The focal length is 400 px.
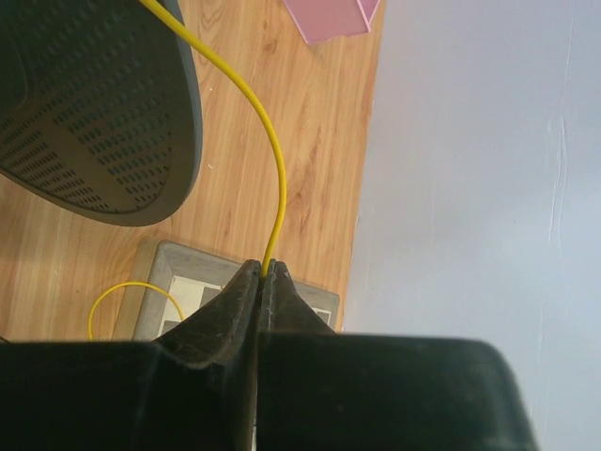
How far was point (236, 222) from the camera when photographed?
376mm

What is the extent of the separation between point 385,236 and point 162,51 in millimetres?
497

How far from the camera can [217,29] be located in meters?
0.336

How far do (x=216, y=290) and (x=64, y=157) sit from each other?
0.201 metres

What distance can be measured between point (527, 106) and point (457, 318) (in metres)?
0.266

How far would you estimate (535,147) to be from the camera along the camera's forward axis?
0.481 meters

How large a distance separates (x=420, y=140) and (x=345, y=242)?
171mm

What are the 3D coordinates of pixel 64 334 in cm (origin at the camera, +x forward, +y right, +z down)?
(24.8, -15.2, 7.0)

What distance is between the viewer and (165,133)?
108 mm

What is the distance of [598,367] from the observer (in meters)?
0.425

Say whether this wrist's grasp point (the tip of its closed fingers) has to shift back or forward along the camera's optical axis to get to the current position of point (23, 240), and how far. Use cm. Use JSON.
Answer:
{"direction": "forward", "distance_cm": 7.5}

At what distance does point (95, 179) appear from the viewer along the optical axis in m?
0.144

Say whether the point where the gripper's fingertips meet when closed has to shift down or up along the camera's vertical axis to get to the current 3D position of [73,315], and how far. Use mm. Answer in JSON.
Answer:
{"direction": "down", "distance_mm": 41}

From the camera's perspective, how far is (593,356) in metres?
0.428

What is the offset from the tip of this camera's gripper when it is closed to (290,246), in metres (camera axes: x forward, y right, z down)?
(0.304, 0.004, 0.006)

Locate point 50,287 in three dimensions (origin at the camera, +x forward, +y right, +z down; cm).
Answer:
(23.9, -15.5, 3.8)

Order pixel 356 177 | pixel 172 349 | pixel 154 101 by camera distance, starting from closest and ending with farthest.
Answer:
pixel 172 349
pixel 154 101
pixel 356 177

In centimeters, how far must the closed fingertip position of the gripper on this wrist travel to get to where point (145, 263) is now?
16.1

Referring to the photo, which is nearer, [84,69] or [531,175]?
[84,69]

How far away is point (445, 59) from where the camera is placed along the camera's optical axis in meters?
0.551

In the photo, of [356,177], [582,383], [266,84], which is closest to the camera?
[266,84]

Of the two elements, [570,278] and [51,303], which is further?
[570,278]

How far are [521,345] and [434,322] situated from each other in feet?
0.312

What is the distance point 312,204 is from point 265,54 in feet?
0.579

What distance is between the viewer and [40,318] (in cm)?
23.6

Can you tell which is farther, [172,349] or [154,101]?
[154,101]

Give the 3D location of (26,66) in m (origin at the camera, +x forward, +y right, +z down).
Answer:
(0.111, -0.079, -0.046)
